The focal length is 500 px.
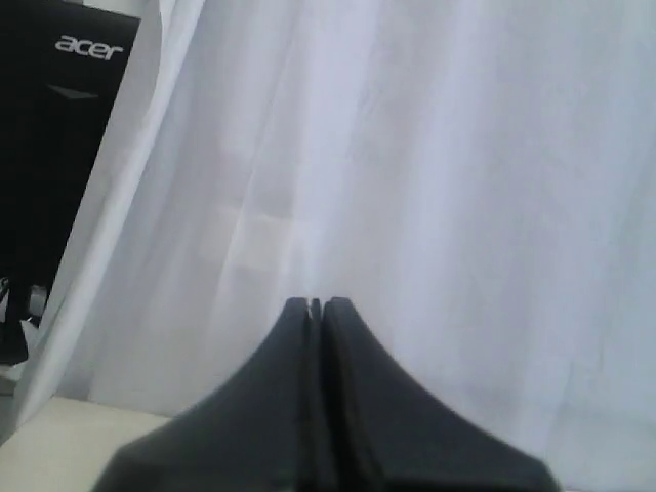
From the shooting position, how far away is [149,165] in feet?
2.218

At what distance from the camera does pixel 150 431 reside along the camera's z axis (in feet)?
2.145

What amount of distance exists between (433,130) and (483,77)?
9.8 centimetres

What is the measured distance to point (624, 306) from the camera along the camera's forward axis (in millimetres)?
719

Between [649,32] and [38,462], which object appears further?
[649,32]

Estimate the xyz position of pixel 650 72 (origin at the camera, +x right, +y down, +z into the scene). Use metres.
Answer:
(0.443, -0.206, 0.696)

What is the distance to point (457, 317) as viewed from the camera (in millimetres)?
710

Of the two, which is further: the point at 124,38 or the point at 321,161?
the point at 124,38

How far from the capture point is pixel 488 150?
69.5cm

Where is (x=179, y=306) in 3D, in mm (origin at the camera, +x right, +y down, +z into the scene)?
(-198, 113, 685)

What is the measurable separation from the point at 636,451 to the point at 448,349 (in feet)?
1.044

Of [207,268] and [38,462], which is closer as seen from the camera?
[38,462]

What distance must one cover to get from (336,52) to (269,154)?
0.163 metres

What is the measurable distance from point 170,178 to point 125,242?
0.105 meters

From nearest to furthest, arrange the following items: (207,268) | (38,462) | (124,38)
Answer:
(38,462), (207,268), (124,38)

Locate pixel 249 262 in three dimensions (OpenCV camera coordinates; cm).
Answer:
(-10.3, 5.4, 68.1)

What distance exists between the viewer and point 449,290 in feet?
2.318

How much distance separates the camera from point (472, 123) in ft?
2.270

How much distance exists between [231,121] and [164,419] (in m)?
0.411

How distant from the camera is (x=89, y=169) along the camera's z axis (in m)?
0.779

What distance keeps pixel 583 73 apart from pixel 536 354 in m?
0.393

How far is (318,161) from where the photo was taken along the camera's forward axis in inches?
26.83

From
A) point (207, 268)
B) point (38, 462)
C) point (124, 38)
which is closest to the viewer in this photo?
point (38, 462)
